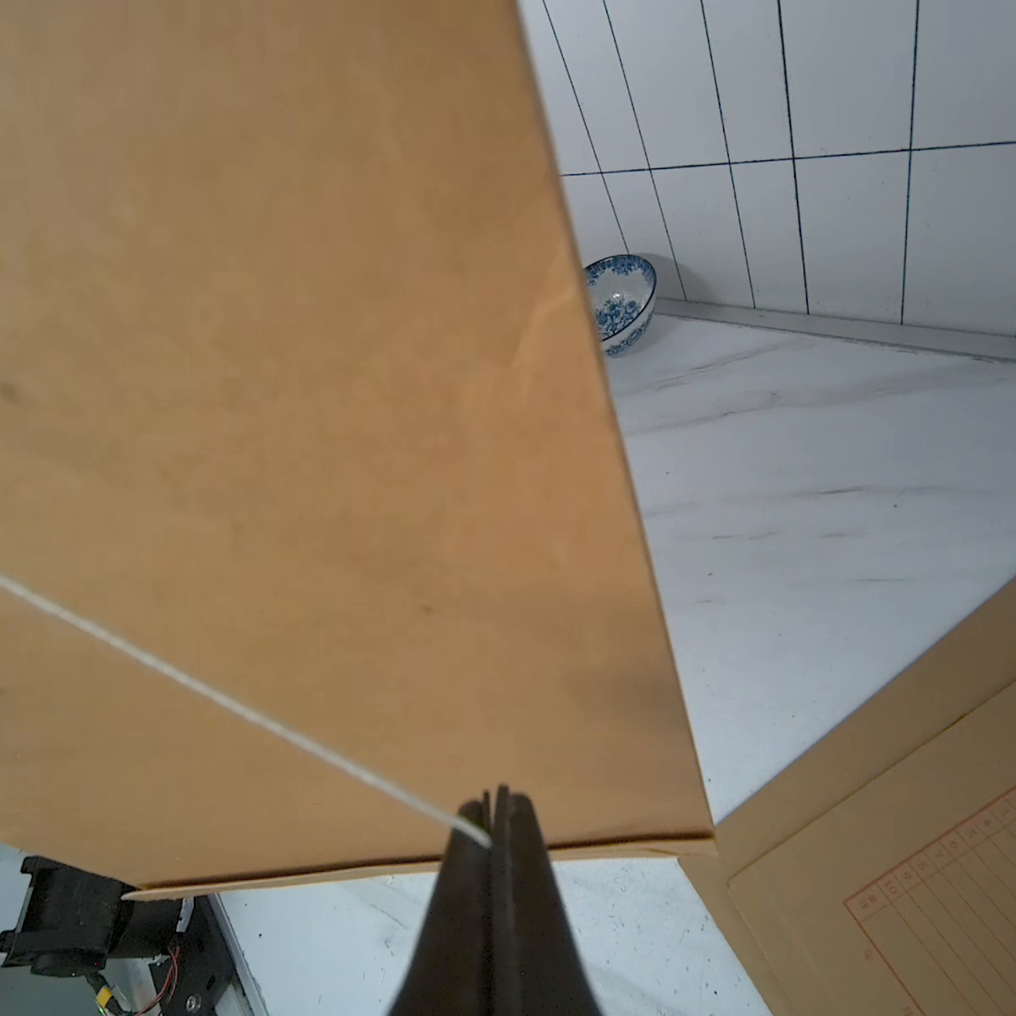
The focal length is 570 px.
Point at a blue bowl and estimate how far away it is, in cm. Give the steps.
Pixel: (619, 277)
Opposite edges: (616, 255), (635, 343)
Size in the image = √((635 - 616)² + (343 - 255)²) = 90 px
True size ≈ 10.2 cm
Depth = focal length · true size / size in the image = 570 · 10.2 / 90 = 64.6 cm
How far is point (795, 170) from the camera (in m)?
0.43
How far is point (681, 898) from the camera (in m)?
0.36
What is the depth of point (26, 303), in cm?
6.4
